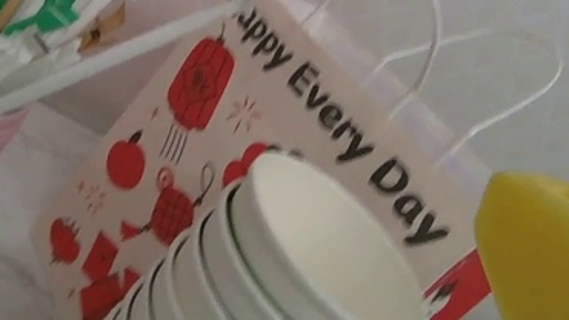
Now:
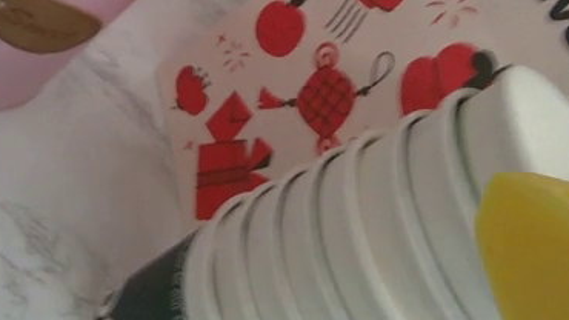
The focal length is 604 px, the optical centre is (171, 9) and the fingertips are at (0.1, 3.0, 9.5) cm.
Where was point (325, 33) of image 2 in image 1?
[160, 159]
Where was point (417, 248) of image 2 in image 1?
[218, 310]
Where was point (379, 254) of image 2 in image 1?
out of view
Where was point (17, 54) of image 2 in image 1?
out of view
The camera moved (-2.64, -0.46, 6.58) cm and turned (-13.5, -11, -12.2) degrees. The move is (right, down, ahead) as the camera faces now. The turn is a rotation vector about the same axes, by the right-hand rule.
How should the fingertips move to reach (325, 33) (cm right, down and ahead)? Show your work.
In image 1: (160, 159)
Lens distortion: small
With the camera's turn undone = (160, 159) rotated by (13.5, 11, 12.2) degrees = (259, 22)
Shift in x = 259 - 325 = -66 px
Pixels from centre = 259 - 171 = 88 px
Depth = (focal length * move right - pixels from centre * move ahead) / shift = (604 * (-2.64) - 88 * 6.58) / (-66) = (-1594.56 - 579.04) / (-66) = -2173.6 / (-66) = 32.9 cm
Right of the camera = (x - centre x) * depth / focal length = (325 - 171) * 32.9 / 604 = 8.4 cm
Down from the camera = (y - centre y) * depth / focal length = (33 - 9) * 32.9 / 604 = 1.3 cm
Offset = (right, down, depth) - fingertips = (8.4, 1.3, 32.9) - (0.1, 3.0, 9.5) = (8.3, -1.7, 23.4) cm
Between the fingers? no
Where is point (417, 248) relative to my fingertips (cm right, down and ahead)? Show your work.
In image 1: (218, 310)
Lens distortion: small
With the camera's turn undone = (218, 310) rotated by (13.5, 11, 12.2) degrees = (281, 168)
Shift in x = 281 - 417 = -136 px
Pixels from centre = 281 - 171 = 110 px
Depth = (focal length * move right - pixels from centre * move ahead) / shift = (604 * (-2.64) - 110 * 6.58) / (-136) = (-1594.56 - 723.8) / (-136) = -2318.36 / (-136) = 17.0 cm
Right of the camera = (x - centre x) * depth / focal length = (417 - 171) * 17.0 / 604 = 6.9 cm
Down from the camera = (y - centre y) * depth / focal length = (248 - 9) * 17.0 / 604 = 6.7 cm
Offset = (right, down, depth) - fingertips = (6.9, 6.7, 17.0) - (0.1, 3.0, 9.5) = (6.8, 3.7, 7.5) cm
Between the fingers? no
